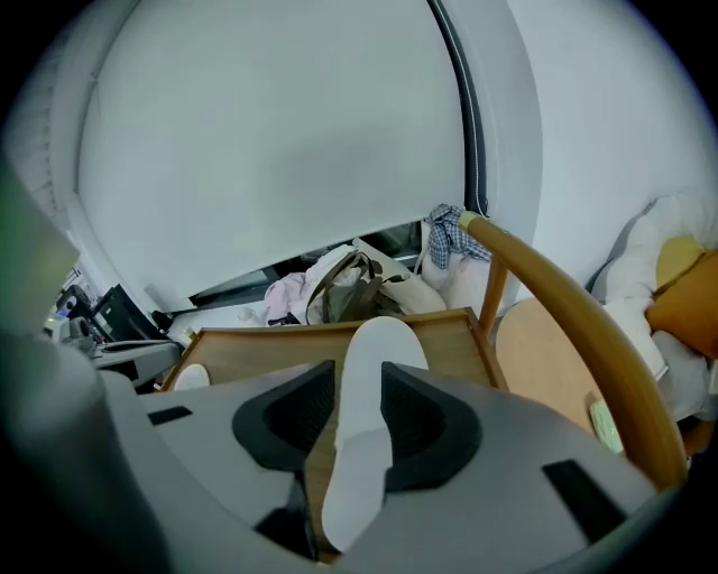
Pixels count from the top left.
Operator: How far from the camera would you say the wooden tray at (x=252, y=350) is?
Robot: Maybe 28.3 cm.
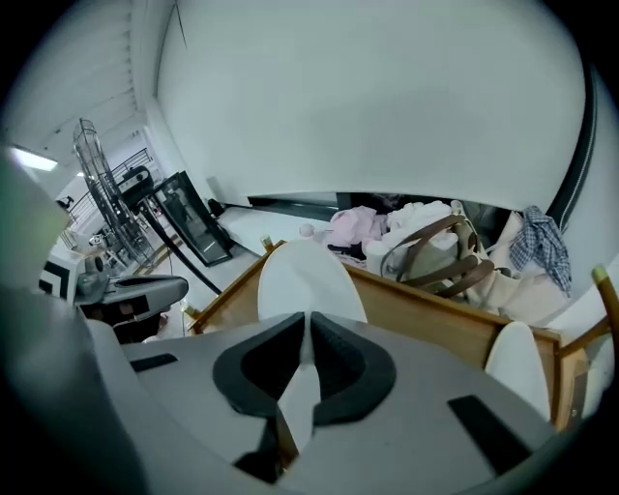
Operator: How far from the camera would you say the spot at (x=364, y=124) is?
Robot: Maybe 37.5 cm.
